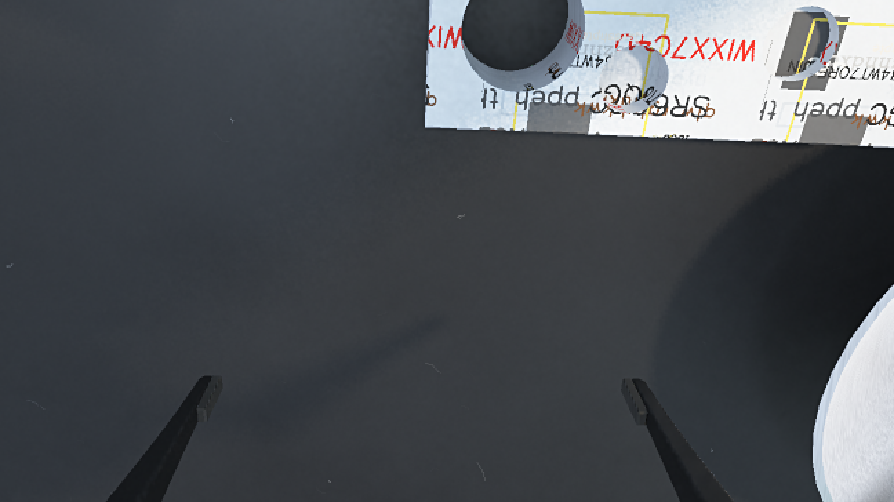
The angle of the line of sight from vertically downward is 29°.
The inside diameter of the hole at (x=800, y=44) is 0.021 meters.
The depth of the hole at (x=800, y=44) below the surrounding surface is 0.005 meters.
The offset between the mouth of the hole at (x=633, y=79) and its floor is 0.009 meters.
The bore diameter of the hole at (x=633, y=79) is 0.020 meters.
